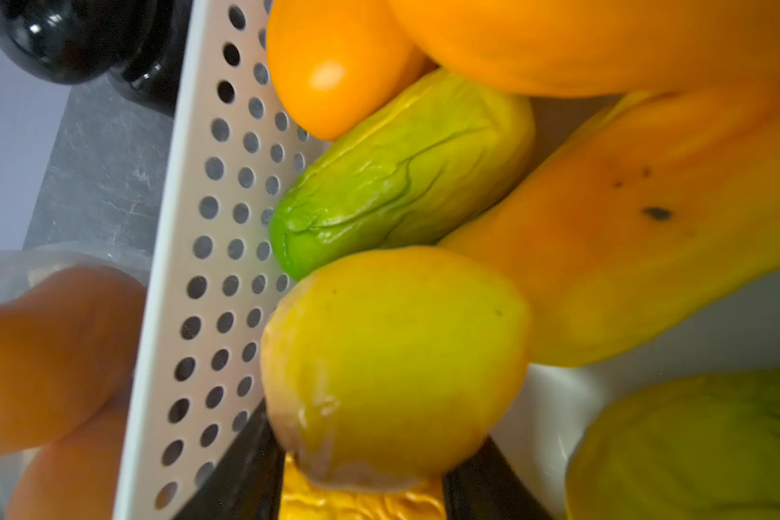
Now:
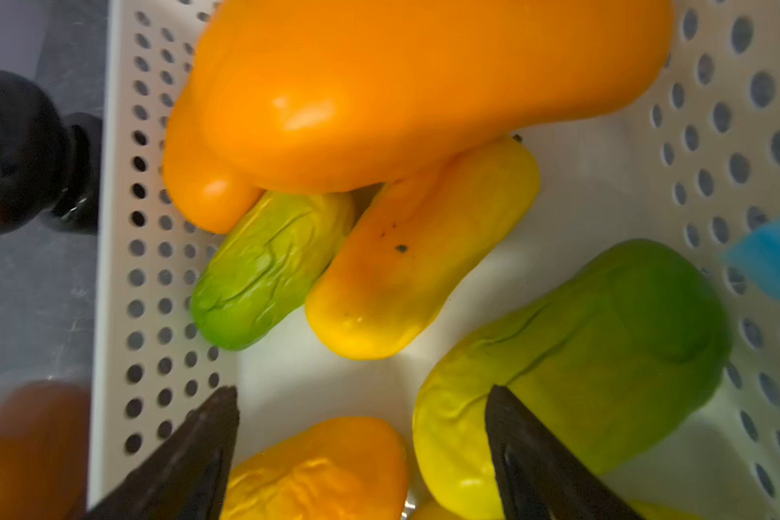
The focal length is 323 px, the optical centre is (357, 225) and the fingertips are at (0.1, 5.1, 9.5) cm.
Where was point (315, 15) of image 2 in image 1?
out of view
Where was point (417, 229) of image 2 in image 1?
[703, 184]
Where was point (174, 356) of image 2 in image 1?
[243, 274]
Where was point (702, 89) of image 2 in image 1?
out of view
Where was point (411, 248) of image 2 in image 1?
[684, 216]
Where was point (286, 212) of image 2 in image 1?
[445, 122]
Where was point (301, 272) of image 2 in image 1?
[439, 214]
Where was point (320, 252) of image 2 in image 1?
[475, 192]
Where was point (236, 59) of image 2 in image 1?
out of view
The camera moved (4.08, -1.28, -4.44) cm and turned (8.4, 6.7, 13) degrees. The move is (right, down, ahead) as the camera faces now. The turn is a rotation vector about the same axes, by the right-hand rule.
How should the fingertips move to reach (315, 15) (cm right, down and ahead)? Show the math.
Same point in image 1: out of view, so can't triangulate
Depth by eye ≈ 8.2 cm
Right of the camera ≈ -1.1 cm
Down from the camera ≈ -5.0 cm
Offset = (right, down, depth) - fingertips = (-1.1, -5.0, 8.2) - (0.1, 5.1, 9.5) = (-1.2, -10.1, -1.3) cm
Would closing now pinch that exact spot? no
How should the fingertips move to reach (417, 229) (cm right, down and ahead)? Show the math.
Same point in image 1: (703, 184)
Lens distortion: small
With the camera's turn undone = (703, 184) rotated by (-8.4, -6.7, -13) degrees = (614, 170)
Shift in x = 614 - 417 = 197 px
Pixels from centre = 614 - 357 = 257 px
Depth = (focal length * move right - pixels from centre * move ahead) / shift = (323 * 4.08 - 257 * (-4.44)) / 197 = (1317.84 - (-1141.08)) / 197 = 2458.92 / 197 = 12.5 cm
Right of the camera = (x - centre x) * depth / focal length = (417 - 357) * 12.5 / 323 = 2.3 cm
Down from the camera = (y - centre y) * depth / focal length = (229 - 225) * 12.5 / 323 = 0.2 cm
Offset = (right, down, depth) - fingertips = (2.3, 0.2, 12.5) - (0.1, 5.1, 9.5) = (2.2, -4.9, 3.0) cm
Would closing now pinch that exact spot? no
